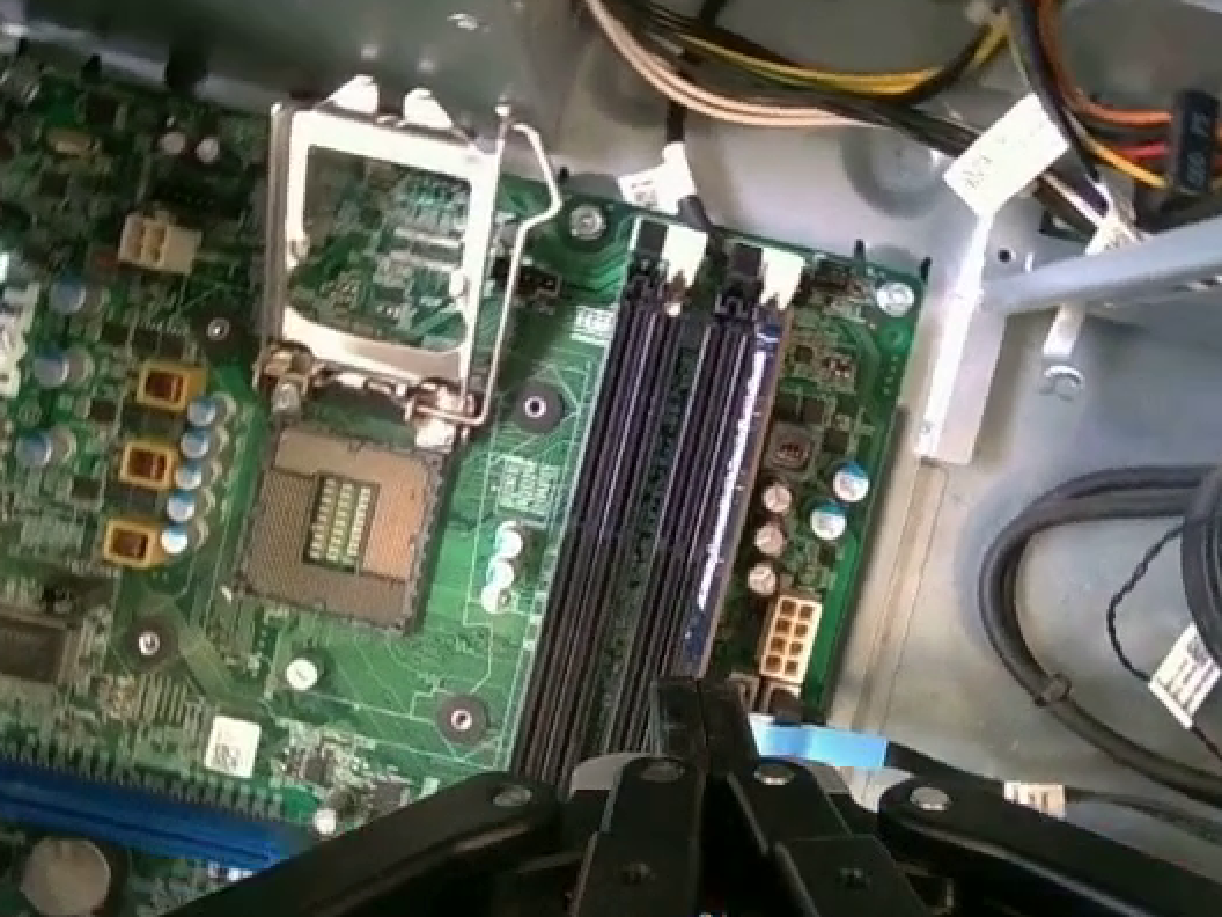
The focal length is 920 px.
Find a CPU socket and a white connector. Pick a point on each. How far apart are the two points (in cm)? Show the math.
CPU socket: pixel (366, 517), depth ≈ 21.1 cm
White connector: pixel (781, 640), depth ≈ 20.4 cm
Offset across the image ≈ 9.8 cm
Depth offset = 21.1 − 20.4 = 0.7 cm
Straight-line distance = √(offset across the image² + depth offset²) = √(9.8² + 0.7²) = 9.8 cm
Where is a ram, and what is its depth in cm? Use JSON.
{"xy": [737, 459], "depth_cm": 19.9}
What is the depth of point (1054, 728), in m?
0.229
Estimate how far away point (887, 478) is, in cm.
22.2
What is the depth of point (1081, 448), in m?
0.225
